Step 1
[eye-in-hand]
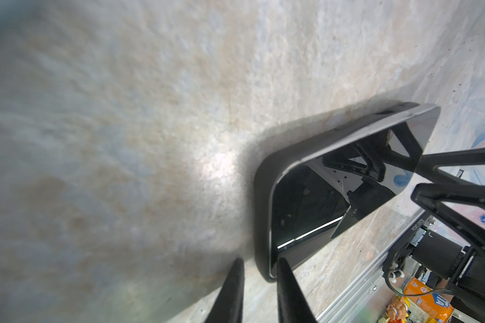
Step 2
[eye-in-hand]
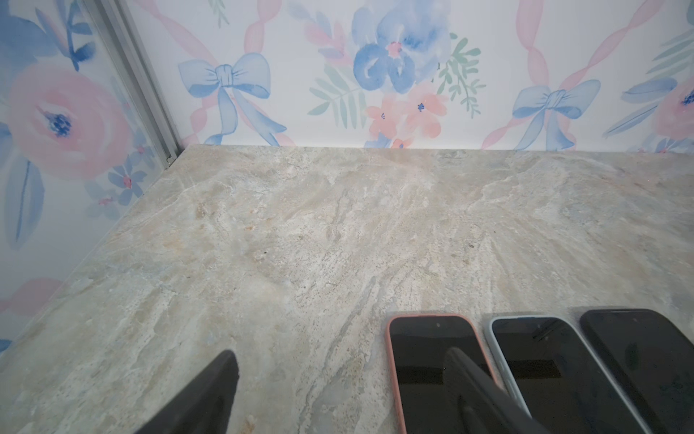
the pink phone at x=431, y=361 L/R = right
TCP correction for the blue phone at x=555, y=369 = 16.3 cm to the right; 8.5 cm down
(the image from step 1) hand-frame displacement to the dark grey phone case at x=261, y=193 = 0.2 cm to the right; 4.3 cm up; 0.1 cm forward
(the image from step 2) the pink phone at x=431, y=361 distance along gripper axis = 5.6 cm
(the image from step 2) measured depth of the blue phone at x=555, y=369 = 18.1 cm
